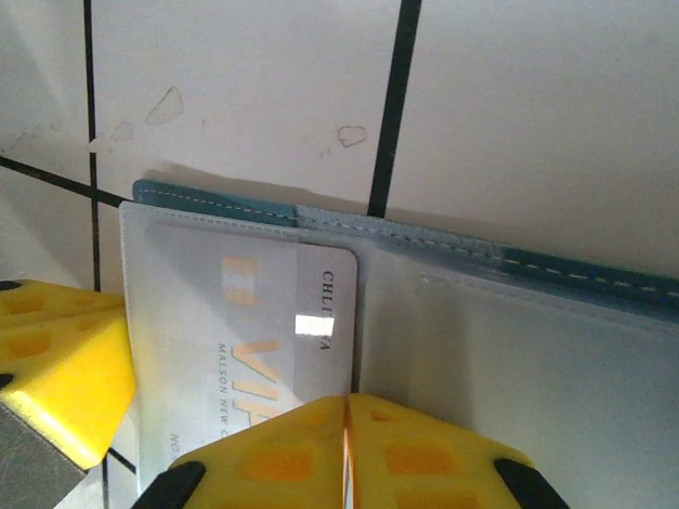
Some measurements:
Prompt: What is the depth value of the credit card seen at x=264, y=331?
A) 95 millimeters B) 49 millimeters
Response: A

Prompt: Roughly how far is the credit card seen at x=264, y=331 from the spot at pixel x=421, y=41 in the actual scene?
A) 33 millimeters B) 66 millimeters C) 16 millimeters
Response: B

Prompt: I'd like the distance from the camera to the spot at pixel x=261, y=453.
A) 36 millimeters B) 69 millimeters
Response: B

Prompt: quick check: the spot at pixel x=60, y=53 or the spot at pixel x=421, y=41 closer to cam?
A) the spot at pixel x=60, y=53 B) the spot at pixel x=421, y=41
Response: B

Prompt: Would you say the spot at pixel x=290, y=60 sits under 190 millimeters away from the camera?
A) Yes B) No
Response: A

Prompt: Estimate the distance between the camera and the spot at pixel x=657, y=211.
A) 99 millimeters B) 160 millimeters C) 61 millimeters
Response: C

Prompt: Let me know the depth of the spot at pixel x=619, y=95.
A) 92 millimeters B) 61 millimeters
Response: B

Prompt: Checking: how far is the spot at pixel x=598, y=14 from my camera right now?
A) 223 millimeters B) 61 millimeters C) 94 millimeters D) 145 millimeters
Response: B

